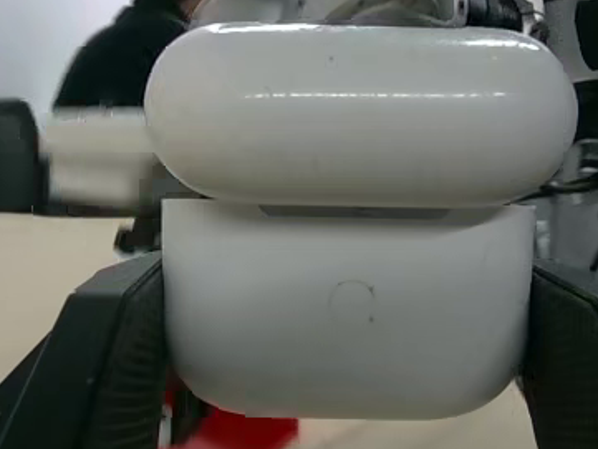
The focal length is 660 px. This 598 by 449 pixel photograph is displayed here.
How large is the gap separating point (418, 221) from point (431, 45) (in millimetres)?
22

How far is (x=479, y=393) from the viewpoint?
85mm

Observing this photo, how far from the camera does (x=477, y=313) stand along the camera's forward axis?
8.3 cm

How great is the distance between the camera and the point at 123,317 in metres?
0.074

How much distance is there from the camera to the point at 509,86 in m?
0.077

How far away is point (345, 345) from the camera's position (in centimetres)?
8.4

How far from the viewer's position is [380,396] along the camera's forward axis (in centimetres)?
8.5

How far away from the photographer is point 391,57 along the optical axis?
0.257ft

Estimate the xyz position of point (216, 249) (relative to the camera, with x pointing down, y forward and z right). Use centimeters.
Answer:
(0.3, 8.5, -1.1)

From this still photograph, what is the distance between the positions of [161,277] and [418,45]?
46 millimetres

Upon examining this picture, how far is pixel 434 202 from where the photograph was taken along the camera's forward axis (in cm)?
8.0

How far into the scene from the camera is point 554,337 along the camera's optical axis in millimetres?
83

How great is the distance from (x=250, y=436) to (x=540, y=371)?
0.757 ft

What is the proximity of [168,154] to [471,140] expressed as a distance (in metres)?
0.037

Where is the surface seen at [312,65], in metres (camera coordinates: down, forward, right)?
(-0.019, 0.078, 0.002)

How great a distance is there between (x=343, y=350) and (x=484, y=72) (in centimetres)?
3.8

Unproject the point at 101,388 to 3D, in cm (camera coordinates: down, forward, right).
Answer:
(1.6, 6.5, -2.0)
